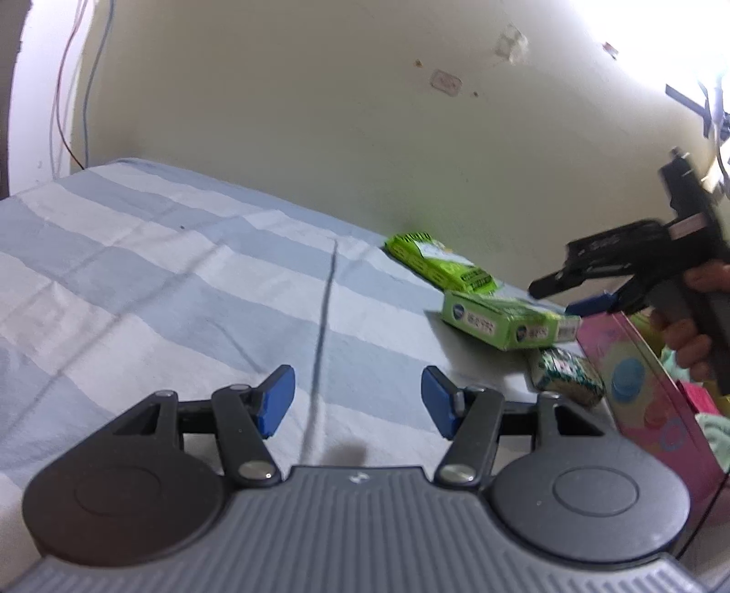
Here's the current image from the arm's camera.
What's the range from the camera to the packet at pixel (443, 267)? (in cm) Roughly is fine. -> 34
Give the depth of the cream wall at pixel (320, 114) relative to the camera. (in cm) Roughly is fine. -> 36
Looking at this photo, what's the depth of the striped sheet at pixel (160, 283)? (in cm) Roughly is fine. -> 20
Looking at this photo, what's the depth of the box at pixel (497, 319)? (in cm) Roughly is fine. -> 23
